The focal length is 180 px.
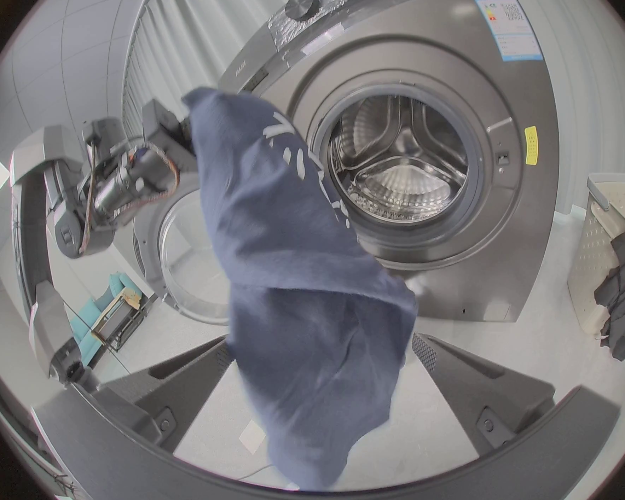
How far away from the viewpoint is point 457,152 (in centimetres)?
39.7

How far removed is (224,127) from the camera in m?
0.107

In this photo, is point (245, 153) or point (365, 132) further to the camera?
point (365, 132)

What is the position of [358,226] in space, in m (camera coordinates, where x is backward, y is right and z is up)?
(-0.428, 0.110, 0.055)

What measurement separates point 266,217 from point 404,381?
0.550 m

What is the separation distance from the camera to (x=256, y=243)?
105 mm

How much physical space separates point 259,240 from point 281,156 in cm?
6.8

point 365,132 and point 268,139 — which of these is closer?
point 268,139

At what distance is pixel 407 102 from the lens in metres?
0.381

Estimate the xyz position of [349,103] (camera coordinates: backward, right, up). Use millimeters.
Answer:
(-244, 58, 240)

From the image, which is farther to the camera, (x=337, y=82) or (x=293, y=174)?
(x=337, y=82)

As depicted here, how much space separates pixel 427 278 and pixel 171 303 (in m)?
0.655

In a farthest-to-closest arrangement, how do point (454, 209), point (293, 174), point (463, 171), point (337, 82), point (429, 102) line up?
point (463, 171) → point (454, 209) → point (337, 82) → point (429, 102) → point (293, 174)

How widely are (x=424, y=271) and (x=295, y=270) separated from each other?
394 mm

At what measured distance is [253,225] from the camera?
0.348 feet

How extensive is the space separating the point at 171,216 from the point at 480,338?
83.1 cm

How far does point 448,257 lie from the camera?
32.8 centimetres

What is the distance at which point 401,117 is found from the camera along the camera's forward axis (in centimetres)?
41.7

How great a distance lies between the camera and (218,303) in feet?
1.487

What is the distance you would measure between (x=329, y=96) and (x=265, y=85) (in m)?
0.141

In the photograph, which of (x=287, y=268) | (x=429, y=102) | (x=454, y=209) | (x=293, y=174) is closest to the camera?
(x=287, y=268)

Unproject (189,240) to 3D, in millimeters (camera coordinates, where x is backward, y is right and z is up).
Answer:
(-369, -276, 19)

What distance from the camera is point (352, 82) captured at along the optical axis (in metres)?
0.222
